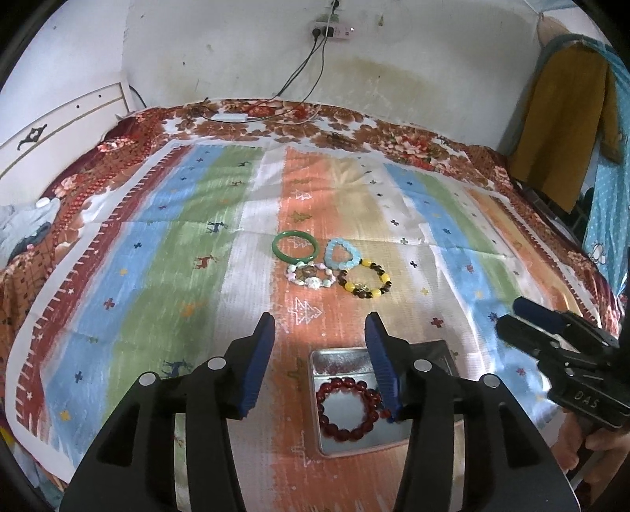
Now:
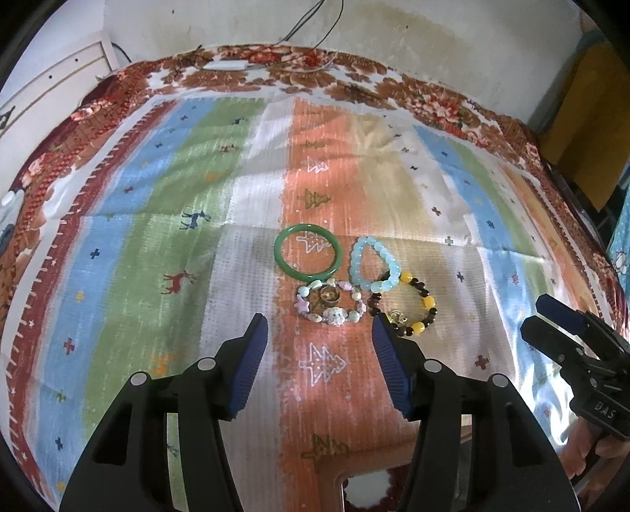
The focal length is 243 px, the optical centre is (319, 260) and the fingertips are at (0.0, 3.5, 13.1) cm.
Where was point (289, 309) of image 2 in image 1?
[282, 278]
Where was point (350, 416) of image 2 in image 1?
[325, 347]
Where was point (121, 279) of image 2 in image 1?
[160, 260]
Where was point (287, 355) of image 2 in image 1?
[280, 304]
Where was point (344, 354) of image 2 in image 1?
[320, 306]
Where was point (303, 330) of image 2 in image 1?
[291, 290]
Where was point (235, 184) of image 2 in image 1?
[244, 206]
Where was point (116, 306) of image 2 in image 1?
[155, 277]
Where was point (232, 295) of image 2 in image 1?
[243, 269]
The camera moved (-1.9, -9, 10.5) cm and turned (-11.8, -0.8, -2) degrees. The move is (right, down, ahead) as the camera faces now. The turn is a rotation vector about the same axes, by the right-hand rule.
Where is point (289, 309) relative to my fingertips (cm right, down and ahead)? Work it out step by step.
Match in image 1: (282, 278)
Lens distortion: small
With the camera's turn undone = (282, 278) rotated by (11.8, 0.8, 2) degrees = (286, 227)
Parallax in y = 227 - 309 = -82 px
Pixels from centre = 227 - 260 = -33 px
Depth = (focal length * move down - pixels from centre * move ahead) / parallax = (243 * (-9) - (-33) * 10.5) / (-82) = (-2187 - (-346.5)) / (-82) = -1840.5 / (-82) = 22.4 cm
Right of the camera = (x - centre x) * depth / focal length = (289 - 319) * 22.4 / 243 = -2.8 cm
Down from the camera = (y - centre y) * depth / focal length = (309 - 260) * 22.4 / 243 = 4.5 cm
From the fingertips = (right, down, depth) - fingertips = (-2.8, 4.5, 22.4) - (0.0, 3.5, 13.1) = (-2.8, 1.0, 9.3) cm
Would closing now pinch that exact spot? no
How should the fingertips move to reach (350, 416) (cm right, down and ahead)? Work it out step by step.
Match in image 1: (325, 347)
Lens distortion: too large to triangulate
Estimated depth ≈ 17.7 cm
Right of the camera ≈ 2.7 cm
Down from the camera ≈ 13.5 cm
From the fingertips = (right, down, depth) - fingertips = (2.7, 13.5, 17.7) - (0.0, 3.5, 13.1) = (2.7, 10.0, 4.6) cm
Would closing now pinch that exact spot? no
